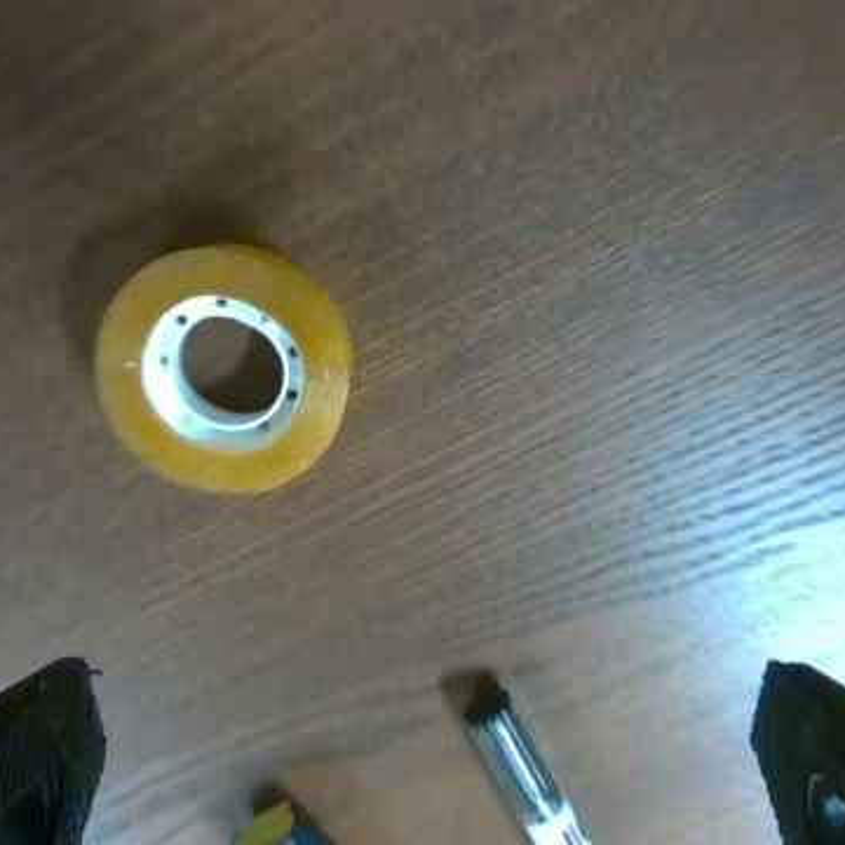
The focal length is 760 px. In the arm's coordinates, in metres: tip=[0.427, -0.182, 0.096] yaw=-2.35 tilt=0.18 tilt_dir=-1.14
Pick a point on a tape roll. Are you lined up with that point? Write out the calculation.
Tape roll: pixel (224, 449)
Going straight down, the gripper lands at: (410, 451)
Gap right in the image ≈ -0.043 m
Gap up in the image ≈ 0.007 m
Image right, in the arm's axes = (cos(yaw), sin(yaw)) = (cos(-2.35), sin(-2.35)) = (-0.703, -0.711)
Image up, in the arm's axes = (-sin(yaw), cos(yaw)) = (0.711, -0.703)
Move = gap right × image right + gap up × image up = -0.043 × (-0.703, -0.711) + 0.007 × (0.711, -0.703) = (0.035, 0.026) m
Target = tip + move = (0.427, -0.182) + (0.035, 0.026) = (0.462, -0.156) m
Distance to move = √(0.035² + 0.026²) = 0.044 m
Lined up (within 0.02 m)? 0.044 ≥ 0.02, so no
